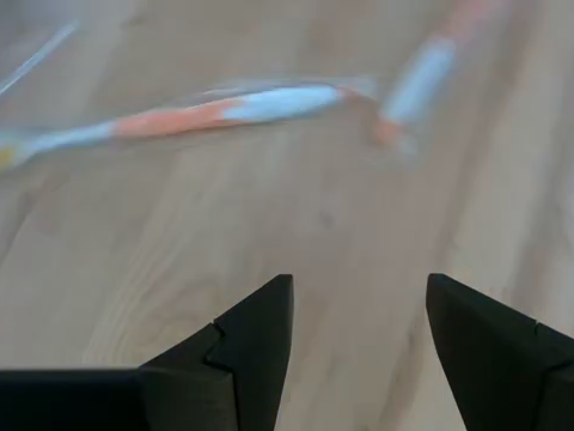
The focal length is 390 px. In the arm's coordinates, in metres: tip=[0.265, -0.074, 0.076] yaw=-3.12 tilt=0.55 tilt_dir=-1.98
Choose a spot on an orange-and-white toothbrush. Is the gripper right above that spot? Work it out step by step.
Orange-and-white toothbrush: at (164, 117)
Spot straight below the gripper: (304, 282)
Offset right in the image ≈ -0.066 m
Offset up in the image ≈ 0.075 m
Image right, in the arm's axes = (cos(yaw), sin(yaw)) = (cos(-3.12), sin(-3.12)) = (-1.000, -0.022)
Image up, in the arm's axes = (-sin(yaw), cos(yaw)) = (0.022, -1.000)
Move = offset right * image right + offset up * image up = -0.066 * (-1.000, -0.022) + 0.075 * (0.022, -1.000) = (0.068, -0.074) m
New position = tip + move = (0.265, -0.074) + (0.068, -0.074) = (0.333, -0.148) m
Length of the move = sqrt(0.068^2 + (-0.074)^2) = 0.100 m
Lined up (within 0.02 m)? 0.100 >= 0.02, so no
